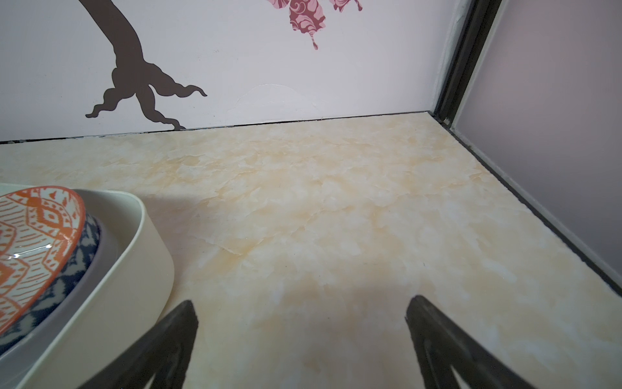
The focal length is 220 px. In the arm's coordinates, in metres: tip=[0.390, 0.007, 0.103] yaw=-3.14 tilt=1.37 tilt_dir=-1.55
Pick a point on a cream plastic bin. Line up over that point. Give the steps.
Cream plastic bin: pixel (121, 308)
Where the gripper would land: (309, 373)
Gap right in the image ≈ -0.117 m
Gap up in the image ≈ 0.021 m
Image right, in the arm's axes = (cos(yaw), sin(yaw)) = (cos(-3.14), sin(-3.14)) = (-1.000, -0.002)
Image up, in the arm's axes = (-sin(yaw), cos(yaw)) = (0.002, -1.000)
Move = gap right · image right + gap up · image up = -0.117 · (-1.000, -0.002) + 0.021 · (0.002, -1.000) = (0.117, -0.021) m
Target = tip + move = (0.390, 0.007) + (0.117, -0.021) = (0.507, -0.014) m
Distance to move = √(0.117² + (-0.021)²) = 0.119 m
Lined up already (within 0.02 m)? 0.119 ≥ 0.02, so no
